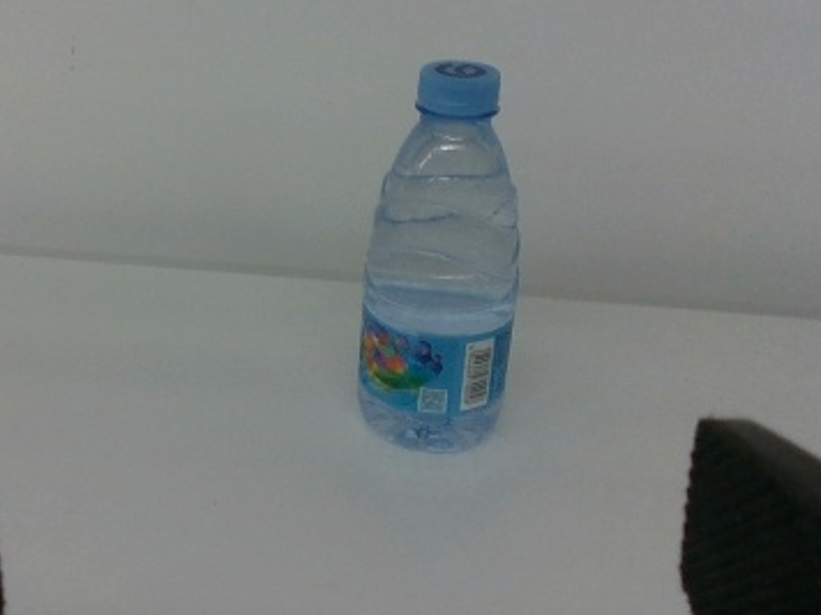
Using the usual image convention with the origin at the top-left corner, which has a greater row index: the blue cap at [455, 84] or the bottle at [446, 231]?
the bottle
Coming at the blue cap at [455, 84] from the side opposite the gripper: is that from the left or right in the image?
right
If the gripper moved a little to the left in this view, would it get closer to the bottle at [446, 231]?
no
